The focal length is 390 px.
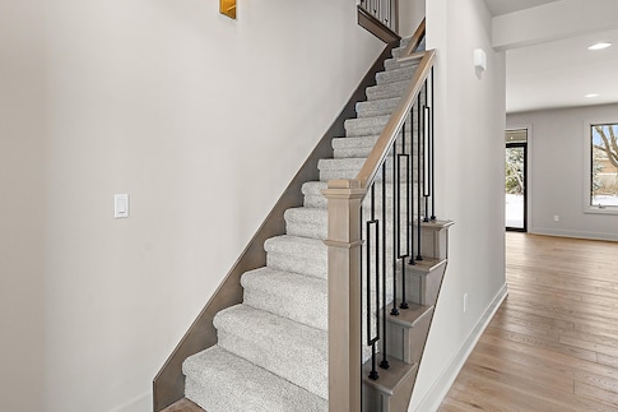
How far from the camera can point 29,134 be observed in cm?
144

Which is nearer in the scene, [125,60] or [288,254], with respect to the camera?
[125,60]

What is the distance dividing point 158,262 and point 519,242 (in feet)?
23.9

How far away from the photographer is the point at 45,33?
145cm

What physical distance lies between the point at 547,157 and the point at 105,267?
897 centimetres

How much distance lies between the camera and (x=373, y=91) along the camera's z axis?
3768 millimetres

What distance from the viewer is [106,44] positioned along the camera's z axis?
1665 millimetres

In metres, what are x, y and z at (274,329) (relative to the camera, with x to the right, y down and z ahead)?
(-0.19, 0.64, 2.07)

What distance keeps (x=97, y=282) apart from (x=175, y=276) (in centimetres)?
42

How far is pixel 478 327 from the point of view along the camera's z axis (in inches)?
123

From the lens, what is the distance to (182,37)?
1998 mm

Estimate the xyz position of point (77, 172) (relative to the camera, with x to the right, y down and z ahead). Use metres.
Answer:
(-1.01, -0.14, 1.60)

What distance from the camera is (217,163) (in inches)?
88.9

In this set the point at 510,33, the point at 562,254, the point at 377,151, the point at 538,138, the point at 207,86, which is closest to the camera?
the point at 377,151

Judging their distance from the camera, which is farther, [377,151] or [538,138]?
[538,138]

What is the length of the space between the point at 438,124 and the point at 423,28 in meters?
1.67

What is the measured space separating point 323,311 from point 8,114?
1654mm

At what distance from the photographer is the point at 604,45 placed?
14.4 feet

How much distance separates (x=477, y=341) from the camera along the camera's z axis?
3.05 m

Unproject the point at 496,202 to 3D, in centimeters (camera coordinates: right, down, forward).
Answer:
(164, -4, 361)

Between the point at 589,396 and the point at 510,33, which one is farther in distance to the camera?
the point at 510,33

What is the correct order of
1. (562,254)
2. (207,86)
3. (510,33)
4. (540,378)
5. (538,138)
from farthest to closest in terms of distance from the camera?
(538,138) → (562,254) → (510,33) → (540,378) → (207,86)

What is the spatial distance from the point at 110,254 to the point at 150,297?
0.33m
